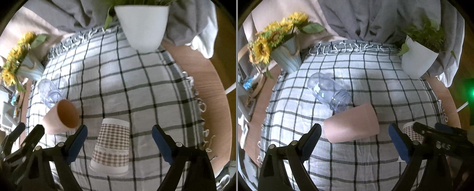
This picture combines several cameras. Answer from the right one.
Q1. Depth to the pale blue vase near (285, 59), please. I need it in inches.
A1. 10.4 in

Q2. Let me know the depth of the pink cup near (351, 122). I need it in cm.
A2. 16.7 cm

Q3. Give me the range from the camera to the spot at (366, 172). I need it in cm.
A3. 16.4 cm

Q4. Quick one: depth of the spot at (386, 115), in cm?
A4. 23.9 cm

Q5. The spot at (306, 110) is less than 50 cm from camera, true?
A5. Yes

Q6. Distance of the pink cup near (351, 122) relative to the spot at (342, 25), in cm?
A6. 43.1 cm

